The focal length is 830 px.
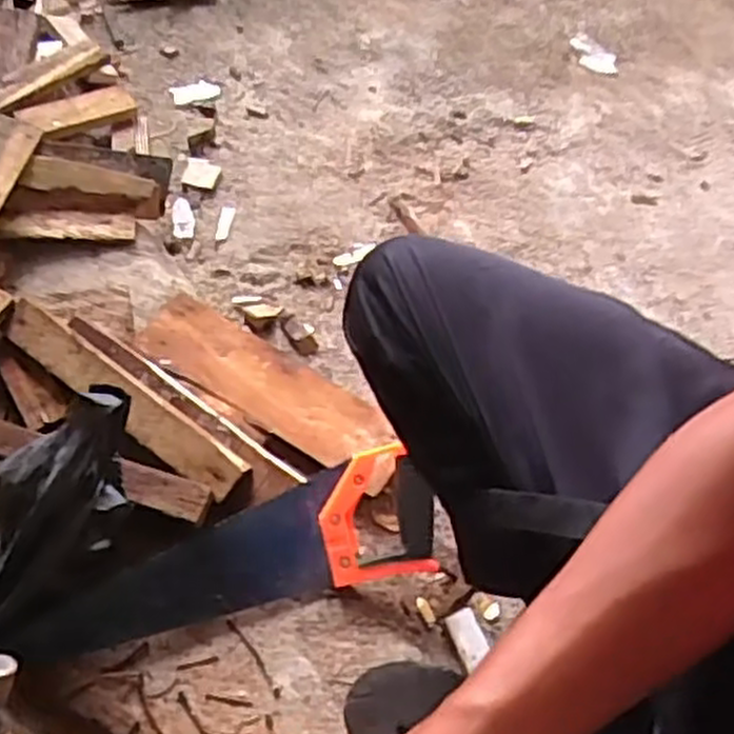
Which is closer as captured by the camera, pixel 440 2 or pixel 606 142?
pixel 606 142

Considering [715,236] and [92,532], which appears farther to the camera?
[715,236]

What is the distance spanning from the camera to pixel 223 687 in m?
0.726

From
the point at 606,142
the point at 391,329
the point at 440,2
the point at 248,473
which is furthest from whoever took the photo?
the point at 440,2

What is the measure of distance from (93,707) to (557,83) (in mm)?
1057

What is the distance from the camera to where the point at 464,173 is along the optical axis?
3.812 feet

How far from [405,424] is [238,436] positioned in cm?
21.6

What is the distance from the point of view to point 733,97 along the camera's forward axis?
1258 mm

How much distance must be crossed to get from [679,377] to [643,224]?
1.955ft

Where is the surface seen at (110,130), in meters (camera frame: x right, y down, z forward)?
(-0.360, -0.332, 1.113)

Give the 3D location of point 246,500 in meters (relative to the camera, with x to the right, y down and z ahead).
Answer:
(-0.112, 0.123, 0.772)

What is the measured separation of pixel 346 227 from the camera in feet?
3.510

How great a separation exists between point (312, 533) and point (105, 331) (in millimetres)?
321

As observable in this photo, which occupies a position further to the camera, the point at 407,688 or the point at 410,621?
the point at 410,621

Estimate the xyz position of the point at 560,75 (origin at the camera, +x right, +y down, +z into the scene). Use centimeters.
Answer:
(29.6, -45.0, 128.3)

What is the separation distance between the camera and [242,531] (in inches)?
30.74

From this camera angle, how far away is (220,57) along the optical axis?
1253mm

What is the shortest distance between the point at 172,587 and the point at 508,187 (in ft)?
2.262

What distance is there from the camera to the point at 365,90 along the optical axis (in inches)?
49.04

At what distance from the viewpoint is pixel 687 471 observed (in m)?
0.411

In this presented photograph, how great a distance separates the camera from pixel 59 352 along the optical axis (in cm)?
82.9

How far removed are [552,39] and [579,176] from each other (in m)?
0.337

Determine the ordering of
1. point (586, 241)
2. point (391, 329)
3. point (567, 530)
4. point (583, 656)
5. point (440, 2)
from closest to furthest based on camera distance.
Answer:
1. point (583, 656)
2. point (567, 530)
3. point (391, 329)
4. point (586, 241)
5. point (440, 2)
